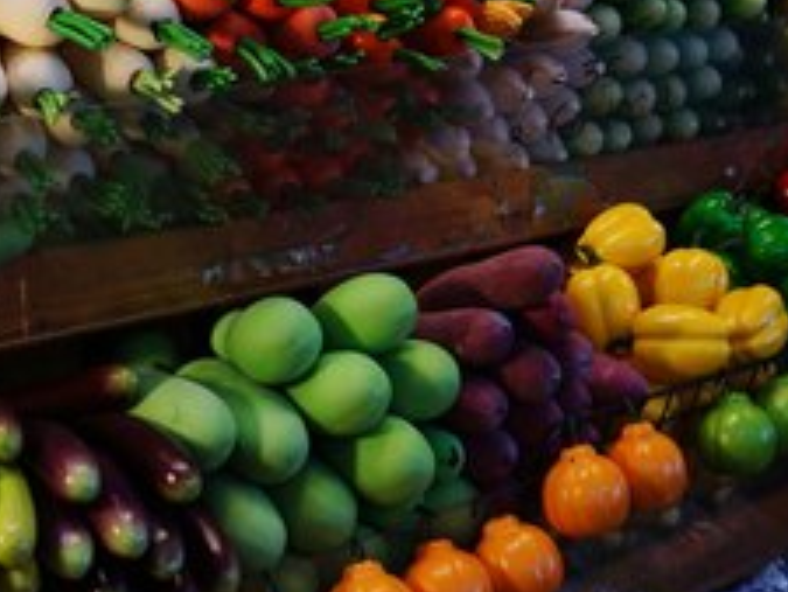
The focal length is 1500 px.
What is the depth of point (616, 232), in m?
2.047
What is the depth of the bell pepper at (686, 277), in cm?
207.8
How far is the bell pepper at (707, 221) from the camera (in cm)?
223.4
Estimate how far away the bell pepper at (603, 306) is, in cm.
196.9
